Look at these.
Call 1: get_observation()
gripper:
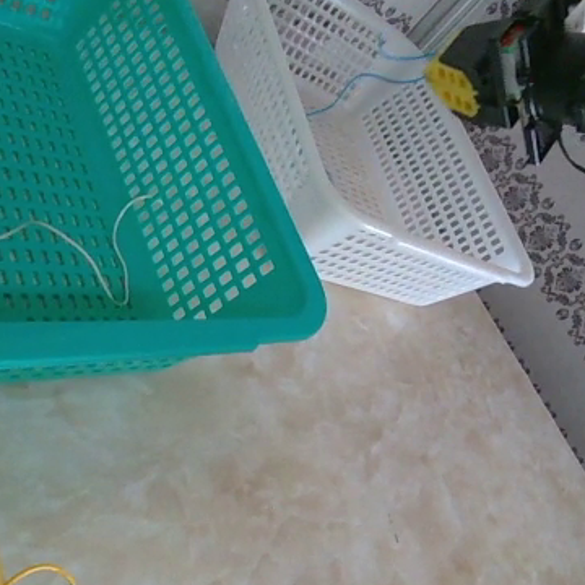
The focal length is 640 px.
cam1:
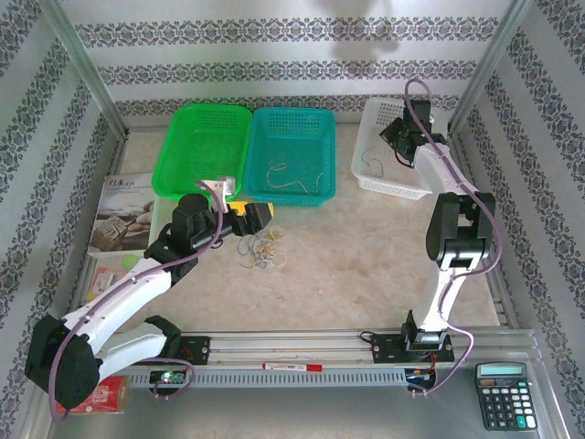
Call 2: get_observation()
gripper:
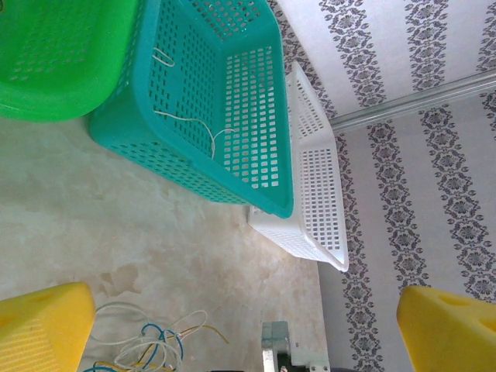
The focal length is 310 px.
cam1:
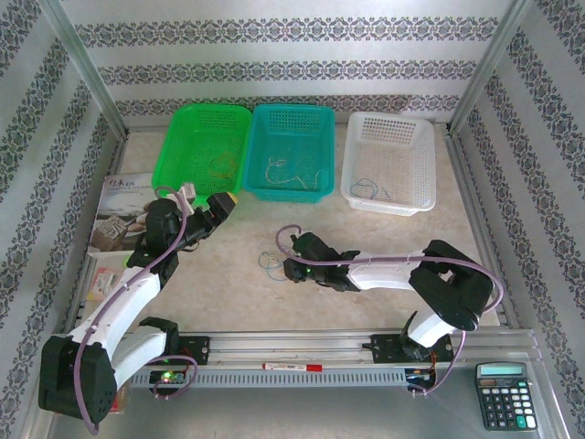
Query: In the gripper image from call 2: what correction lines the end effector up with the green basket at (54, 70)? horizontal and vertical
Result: left: 0.12 metres; up: 0.06 metres
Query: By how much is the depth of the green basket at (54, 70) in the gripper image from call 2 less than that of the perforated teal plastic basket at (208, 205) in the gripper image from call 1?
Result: 0.19 metres
